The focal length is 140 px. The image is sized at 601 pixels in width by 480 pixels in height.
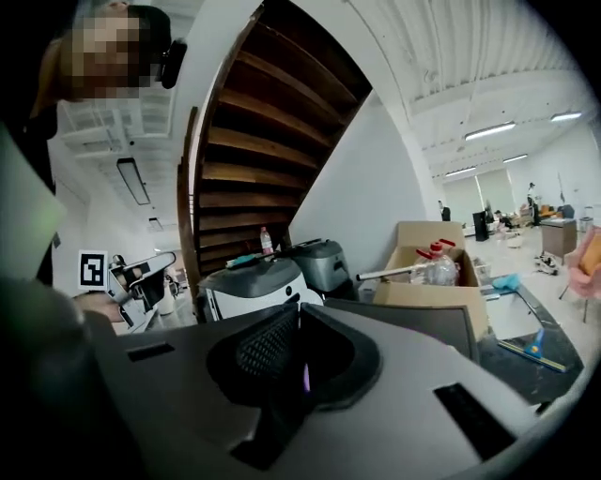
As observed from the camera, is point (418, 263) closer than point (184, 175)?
Yes

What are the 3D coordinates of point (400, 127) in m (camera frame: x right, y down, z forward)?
(1.036, -1.135, 1.076)

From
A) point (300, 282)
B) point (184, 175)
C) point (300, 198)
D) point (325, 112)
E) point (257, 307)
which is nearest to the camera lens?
point (257, 307)

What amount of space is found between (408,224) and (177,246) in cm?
539.3

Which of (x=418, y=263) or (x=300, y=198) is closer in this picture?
(x=418, y=263)

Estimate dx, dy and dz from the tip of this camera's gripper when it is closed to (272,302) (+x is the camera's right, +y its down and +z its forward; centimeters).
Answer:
(-12.5, 26.0, 51.5)

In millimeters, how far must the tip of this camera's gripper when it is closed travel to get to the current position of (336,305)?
573

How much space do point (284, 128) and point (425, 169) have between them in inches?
69.77

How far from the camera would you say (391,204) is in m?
1.190

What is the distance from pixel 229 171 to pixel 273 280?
941mm

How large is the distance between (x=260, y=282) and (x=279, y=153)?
1065 millimetres

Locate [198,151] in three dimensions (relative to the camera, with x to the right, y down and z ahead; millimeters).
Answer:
(-676, -559, 736)

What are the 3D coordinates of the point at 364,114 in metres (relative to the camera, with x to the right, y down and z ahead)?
(0.650, -1.234, 1.110)

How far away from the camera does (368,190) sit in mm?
1292

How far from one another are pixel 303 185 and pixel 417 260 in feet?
4.514

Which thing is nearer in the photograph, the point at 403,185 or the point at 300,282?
the point at 300,282

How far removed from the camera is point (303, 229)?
1891mm

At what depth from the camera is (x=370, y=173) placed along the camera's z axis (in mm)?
1243

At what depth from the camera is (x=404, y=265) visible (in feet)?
3.125

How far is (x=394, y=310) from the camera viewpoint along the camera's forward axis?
16.58 inches

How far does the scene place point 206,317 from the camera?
0.764m

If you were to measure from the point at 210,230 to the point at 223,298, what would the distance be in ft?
3.201

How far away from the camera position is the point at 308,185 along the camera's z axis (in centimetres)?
166.3

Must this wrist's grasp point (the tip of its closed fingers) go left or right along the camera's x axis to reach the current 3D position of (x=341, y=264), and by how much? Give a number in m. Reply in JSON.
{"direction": "right", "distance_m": 0.385}

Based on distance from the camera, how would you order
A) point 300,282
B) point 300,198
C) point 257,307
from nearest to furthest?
point 257,307 < point 300,282 < point 300,198

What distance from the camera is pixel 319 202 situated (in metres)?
1.659

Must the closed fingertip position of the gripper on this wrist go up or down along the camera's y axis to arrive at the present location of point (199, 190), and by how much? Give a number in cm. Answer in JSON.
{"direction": "up", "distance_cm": 39.7}
